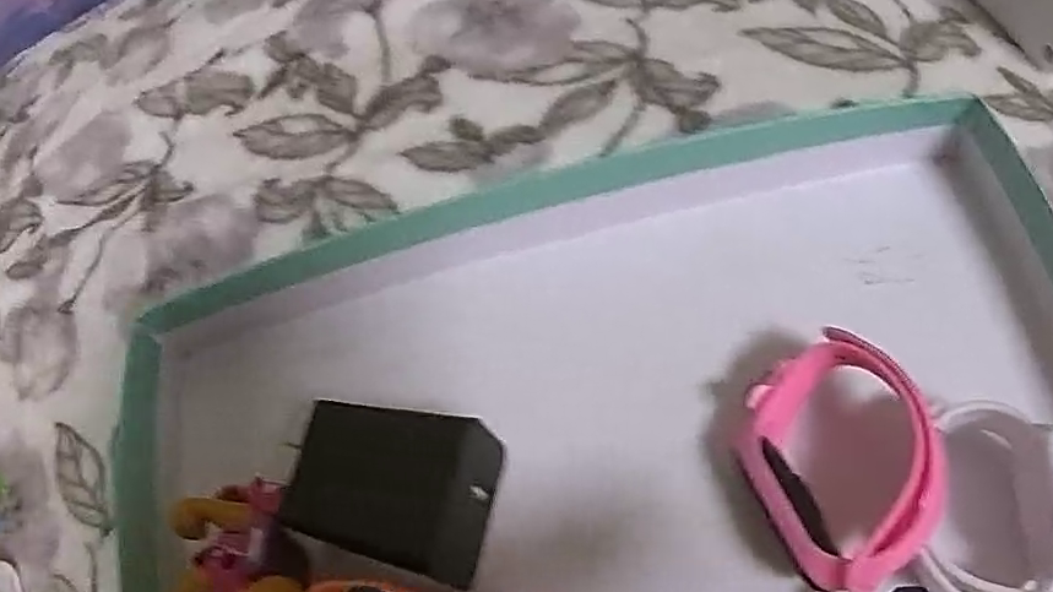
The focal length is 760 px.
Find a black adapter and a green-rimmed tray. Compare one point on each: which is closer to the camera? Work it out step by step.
Black adapter: pixel (397, 490), depth ≈ 17.9 cm
Green-rimmed tray: pixel (514, 196), depth ≈ 21.3 cm
Comparison: 17.9 < 21.3
Closer to the camera: black adapter
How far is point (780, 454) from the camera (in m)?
0.188
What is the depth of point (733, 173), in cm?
22.3
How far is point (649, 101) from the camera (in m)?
0.254
